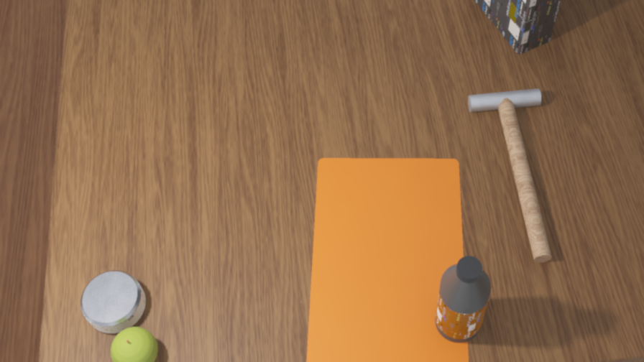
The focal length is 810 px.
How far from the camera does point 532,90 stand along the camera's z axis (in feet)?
4.17

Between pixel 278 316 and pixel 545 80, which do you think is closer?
pixel 278 316

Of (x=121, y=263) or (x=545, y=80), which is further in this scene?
(x=545, y=80)

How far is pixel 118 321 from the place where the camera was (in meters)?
1.10

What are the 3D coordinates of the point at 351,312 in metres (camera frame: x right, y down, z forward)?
(0.041, 0.183, 1.123)

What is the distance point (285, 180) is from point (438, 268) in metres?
0.27

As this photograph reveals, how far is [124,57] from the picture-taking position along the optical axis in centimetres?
139.5

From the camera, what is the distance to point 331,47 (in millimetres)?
1377

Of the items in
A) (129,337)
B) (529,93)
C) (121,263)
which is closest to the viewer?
(129,337)

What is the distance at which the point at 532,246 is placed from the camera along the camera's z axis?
113.8 cm

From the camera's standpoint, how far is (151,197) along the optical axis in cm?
124.2

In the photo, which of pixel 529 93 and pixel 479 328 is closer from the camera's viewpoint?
pixel 479 328

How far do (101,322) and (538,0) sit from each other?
0.80 meters

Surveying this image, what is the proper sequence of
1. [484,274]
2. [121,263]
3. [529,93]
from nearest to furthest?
[484,274] → [121,263] → [529,93]

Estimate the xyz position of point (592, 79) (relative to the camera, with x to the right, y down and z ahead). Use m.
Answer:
(0.438, -0.165, 1.307)

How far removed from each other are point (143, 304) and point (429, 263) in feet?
1.34

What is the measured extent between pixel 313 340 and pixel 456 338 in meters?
0.19

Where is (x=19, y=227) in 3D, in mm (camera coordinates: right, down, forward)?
(-748, 114, 1994)

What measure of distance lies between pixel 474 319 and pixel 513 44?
529mm

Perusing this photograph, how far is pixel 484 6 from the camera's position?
1384 mm

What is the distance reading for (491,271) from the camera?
1143 mm

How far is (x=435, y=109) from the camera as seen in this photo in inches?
51.01

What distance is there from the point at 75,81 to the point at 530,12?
0.76 metres
